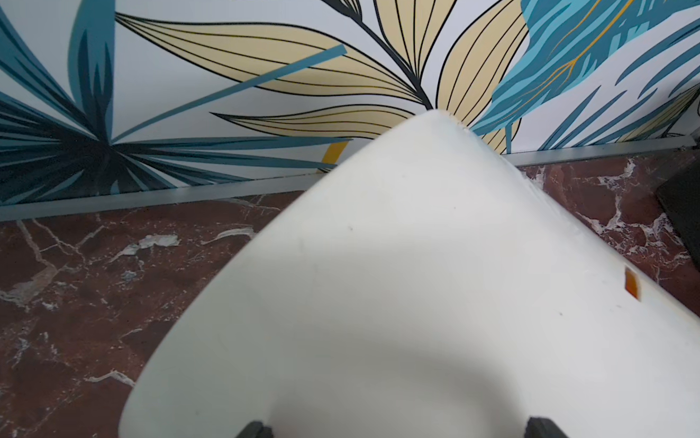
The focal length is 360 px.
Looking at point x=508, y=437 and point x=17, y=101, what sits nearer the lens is point x=508, y=437.
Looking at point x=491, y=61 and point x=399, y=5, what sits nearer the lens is point x=399, y=5.
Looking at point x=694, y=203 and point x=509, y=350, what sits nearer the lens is point x=509, y=350.
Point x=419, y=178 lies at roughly 12.6 centimeters from the camera.
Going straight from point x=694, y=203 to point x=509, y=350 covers 52.3 centimeters.
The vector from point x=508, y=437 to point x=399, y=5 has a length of 29.3 centimeters.
